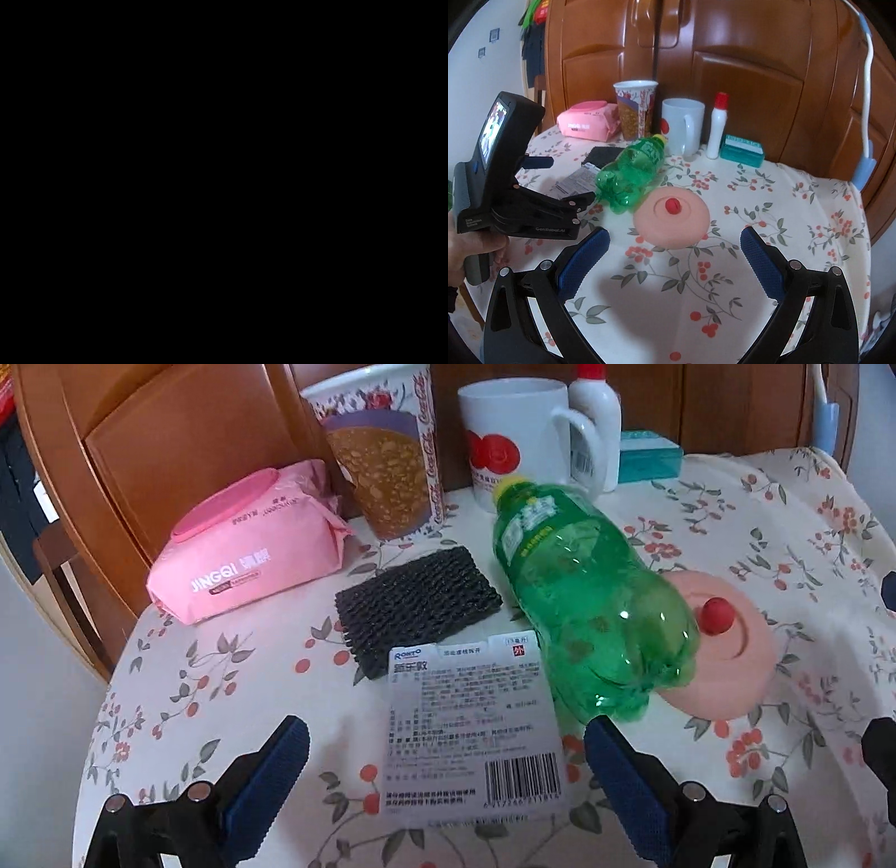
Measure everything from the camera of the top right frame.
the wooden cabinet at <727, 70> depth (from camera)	273 mm
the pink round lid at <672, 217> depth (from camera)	205 mm
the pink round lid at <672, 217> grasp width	96 mm
